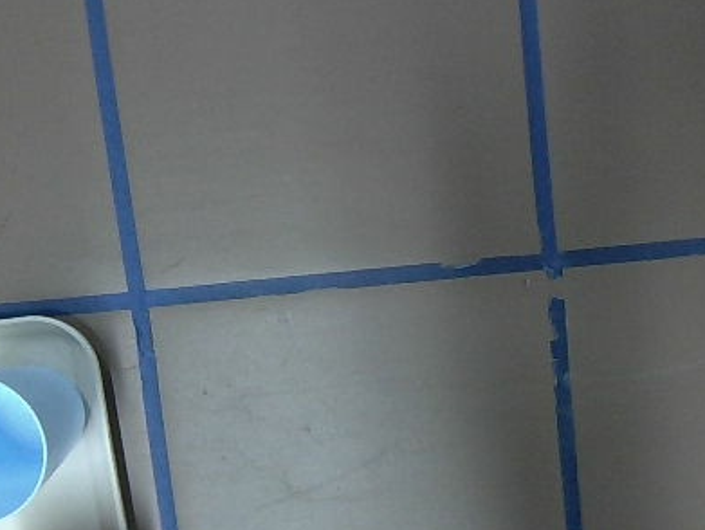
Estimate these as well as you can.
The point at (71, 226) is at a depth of 48.6 cm.
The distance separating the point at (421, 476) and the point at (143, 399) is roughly 17.0 cm.
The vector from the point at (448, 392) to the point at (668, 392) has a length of 12.9 cm.
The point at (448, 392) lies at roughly 48.3 cm from the camera.
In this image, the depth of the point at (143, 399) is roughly 49.1 cm.
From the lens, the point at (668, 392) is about 47.8 cm away.
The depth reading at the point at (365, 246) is 48.0 cm.
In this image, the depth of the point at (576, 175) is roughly 47.3 cm.
